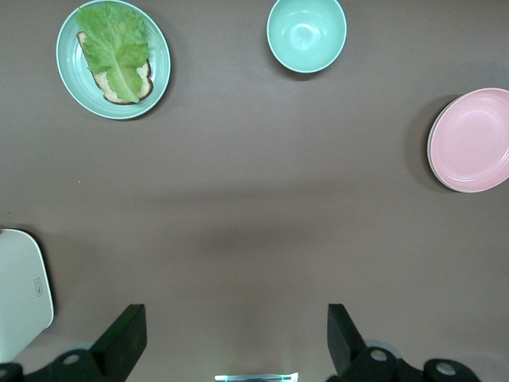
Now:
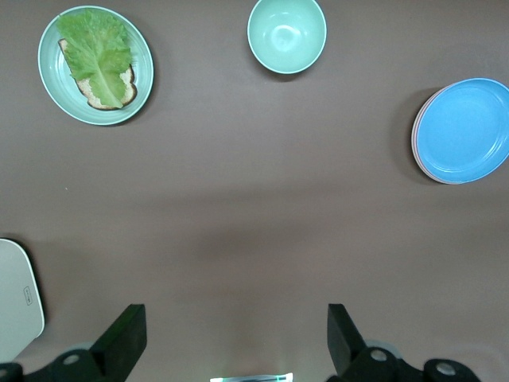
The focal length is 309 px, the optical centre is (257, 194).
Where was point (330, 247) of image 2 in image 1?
[341, 249]
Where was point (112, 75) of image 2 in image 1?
[129, 69]
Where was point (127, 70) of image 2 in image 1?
[144, 65]
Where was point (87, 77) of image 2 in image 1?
[104, 71]
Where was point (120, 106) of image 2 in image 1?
[136, 100]
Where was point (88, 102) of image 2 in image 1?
[104, 95]
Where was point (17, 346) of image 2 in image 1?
[26, 337]
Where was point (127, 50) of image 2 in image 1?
[145, 45]
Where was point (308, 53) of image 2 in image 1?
[327, 53]
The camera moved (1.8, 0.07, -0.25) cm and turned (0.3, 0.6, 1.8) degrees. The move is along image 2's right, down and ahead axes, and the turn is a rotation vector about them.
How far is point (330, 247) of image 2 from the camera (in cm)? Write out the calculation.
In image 1: (341, 249)
Lens distortion: small
With the camera's turn undone = (341, 249) rotated by (-0.3, -0.6, -1.8) degrees = (339, 248)
Shift in x = 339 - 330 = 9 px, too small to triangulate
Depth ≈ 66.0 cm
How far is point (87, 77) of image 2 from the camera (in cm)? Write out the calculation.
In image 1: (104, 71)
Lens distortion: small
With the camera's turn undone = (104, 71) rotated by (-0.3, -0.6, -1.8) degrees = (96, 77)
Shift in x = 96 - 87 = 9 px, too small to triangulate
Depth ≈ 54.5 cm
